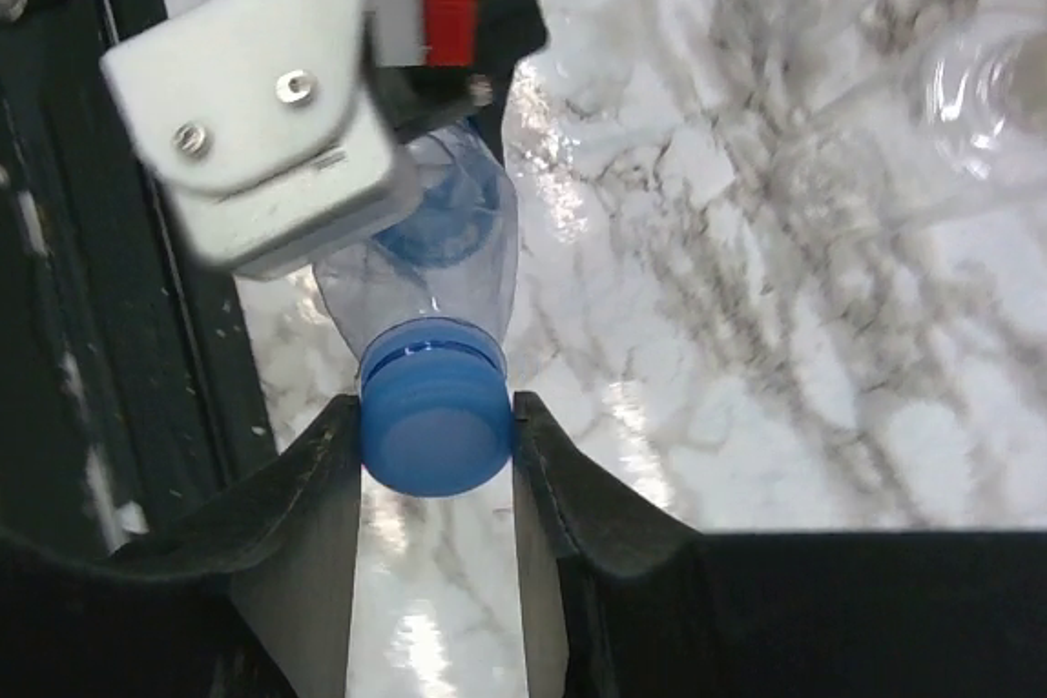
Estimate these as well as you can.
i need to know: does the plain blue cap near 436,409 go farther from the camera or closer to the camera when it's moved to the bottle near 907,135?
farther
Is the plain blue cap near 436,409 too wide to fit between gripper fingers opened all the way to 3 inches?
no
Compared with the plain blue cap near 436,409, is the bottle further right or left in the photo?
right
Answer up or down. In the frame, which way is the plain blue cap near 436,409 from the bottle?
down
